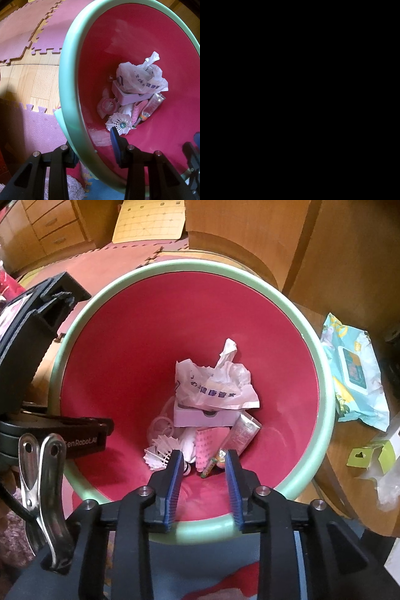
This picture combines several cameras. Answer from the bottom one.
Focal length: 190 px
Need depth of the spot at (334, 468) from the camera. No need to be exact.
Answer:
Around 21 cm.
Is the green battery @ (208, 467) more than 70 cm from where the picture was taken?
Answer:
no
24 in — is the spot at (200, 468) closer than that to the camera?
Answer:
yes
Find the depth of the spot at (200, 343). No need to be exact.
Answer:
About 26 cm from the camera.
